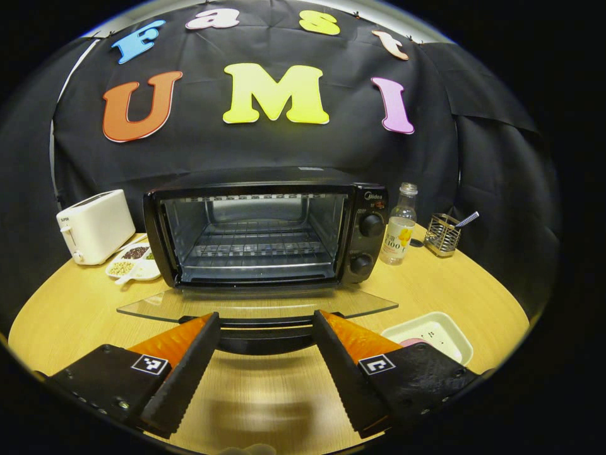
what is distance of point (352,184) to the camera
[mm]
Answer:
255
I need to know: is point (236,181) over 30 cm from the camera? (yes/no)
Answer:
No
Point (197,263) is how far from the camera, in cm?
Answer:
29
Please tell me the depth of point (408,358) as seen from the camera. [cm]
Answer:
7
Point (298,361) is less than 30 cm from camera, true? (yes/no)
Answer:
Yes
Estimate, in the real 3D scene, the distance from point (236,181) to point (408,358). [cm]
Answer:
26
